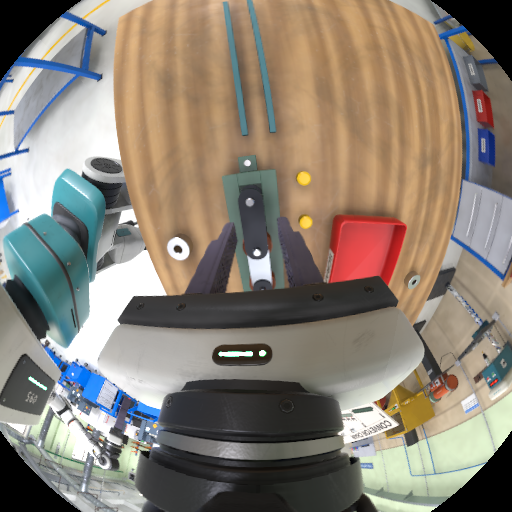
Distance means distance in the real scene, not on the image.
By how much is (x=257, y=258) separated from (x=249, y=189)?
0.293ft

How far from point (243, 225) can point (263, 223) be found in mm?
24

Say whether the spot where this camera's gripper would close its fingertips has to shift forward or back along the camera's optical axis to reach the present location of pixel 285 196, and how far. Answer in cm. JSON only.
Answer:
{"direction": "forward", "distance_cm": 4.5}

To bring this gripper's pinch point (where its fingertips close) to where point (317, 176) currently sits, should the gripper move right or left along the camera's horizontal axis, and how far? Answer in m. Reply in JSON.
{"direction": "right", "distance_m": 0.085}

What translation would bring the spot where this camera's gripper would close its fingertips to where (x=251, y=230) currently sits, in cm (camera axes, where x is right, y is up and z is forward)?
(-0.6, 0.1, 1.7)

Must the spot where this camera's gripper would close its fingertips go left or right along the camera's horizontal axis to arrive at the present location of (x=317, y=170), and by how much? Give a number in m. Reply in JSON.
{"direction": "right", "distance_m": 0.084}

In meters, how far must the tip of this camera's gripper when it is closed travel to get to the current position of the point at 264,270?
0.072

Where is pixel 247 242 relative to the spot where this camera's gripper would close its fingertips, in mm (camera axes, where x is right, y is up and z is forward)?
(-12, -13, 25)

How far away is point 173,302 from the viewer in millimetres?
79

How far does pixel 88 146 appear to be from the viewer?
33.32 inches

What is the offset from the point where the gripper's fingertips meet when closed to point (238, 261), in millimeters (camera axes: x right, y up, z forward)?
(-28, -38, 79)

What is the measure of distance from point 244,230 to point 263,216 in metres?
0.029

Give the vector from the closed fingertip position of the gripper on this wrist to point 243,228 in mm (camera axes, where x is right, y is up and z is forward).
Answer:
(-16, 4, 16)

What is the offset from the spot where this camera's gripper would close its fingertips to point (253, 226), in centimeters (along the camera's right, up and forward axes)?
(-0.4, 0.6, 1.5)

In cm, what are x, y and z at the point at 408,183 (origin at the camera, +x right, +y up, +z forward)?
(26.0, 12.3, 22.6)

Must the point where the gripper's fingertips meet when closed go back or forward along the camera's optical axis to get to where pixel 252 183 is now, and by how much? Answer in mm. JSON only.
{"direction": "forward", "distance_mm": 22}

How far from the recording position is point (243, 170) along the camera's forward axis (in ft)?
0.752

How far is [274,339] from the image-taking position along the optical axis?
0.185ft

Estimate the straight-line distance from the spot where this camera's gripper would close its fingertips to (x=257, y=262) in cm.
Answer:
5.9

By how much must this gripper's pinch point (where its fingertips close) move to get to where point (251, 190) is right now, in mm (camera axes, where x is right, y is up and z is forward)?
(-6, 44, -7)
